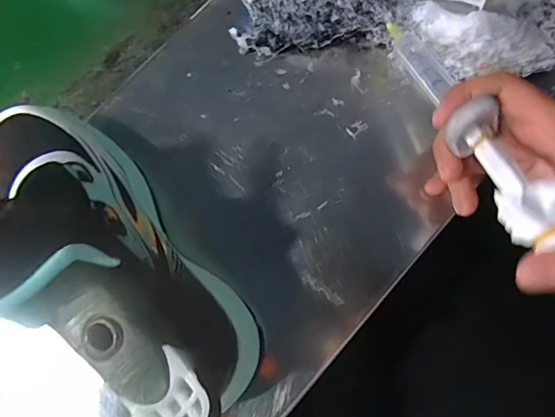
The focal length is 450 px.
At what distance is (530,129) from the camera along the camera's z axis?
216 mm

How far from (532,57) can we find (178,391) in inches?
10.92

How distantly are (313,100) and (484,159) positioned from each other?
132 mm

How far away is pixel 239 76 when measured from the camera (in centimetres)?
32.1

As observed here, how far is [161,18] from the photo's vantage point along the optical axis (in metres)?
0.363

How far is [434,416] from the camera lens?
43.7cm

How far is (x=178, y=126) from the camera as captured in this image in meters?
0.319

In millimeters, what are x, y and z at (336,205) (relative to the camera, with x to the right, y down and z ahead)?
(41, -2, 299)

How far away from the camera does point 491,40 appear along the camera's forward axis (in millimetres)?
259

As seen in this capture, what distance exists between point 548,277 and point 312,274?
0.143m

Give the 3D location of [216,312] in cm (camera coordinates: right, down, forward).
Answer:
(-3.3, 5.7, 25.3)

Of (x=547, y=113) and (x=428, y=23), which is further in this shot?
(x=428, y=23)

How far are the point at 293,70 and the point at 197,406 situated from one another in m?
0.225

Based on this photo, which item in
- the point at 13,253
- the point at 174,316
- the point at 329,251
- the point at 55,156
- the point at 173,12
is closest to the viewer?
the point at 13,253

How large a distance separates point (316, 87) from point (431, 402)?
0.332 m

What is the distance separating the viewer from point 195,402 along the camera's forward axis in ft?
0.629

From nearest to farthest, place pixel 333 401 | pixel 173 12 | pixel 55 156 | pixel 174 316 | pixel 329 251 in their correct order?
pixel 174 316 < pixel 55 156 < pixel 329 251 < pixel 173 12 < pixel 333 401

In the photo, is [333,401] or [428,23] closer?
[428,23]

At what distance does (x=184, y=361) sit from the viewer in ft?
0.656

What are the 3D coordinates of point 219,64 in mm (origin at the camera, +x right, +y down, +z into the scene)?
(-41, -105, 323)

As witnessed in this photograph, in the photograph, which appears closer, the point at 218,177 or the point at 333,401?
the point at 218,177

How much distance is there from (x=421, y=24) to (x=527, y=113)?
10.1cm

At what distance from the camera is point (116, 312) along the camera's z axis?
200 millimetres
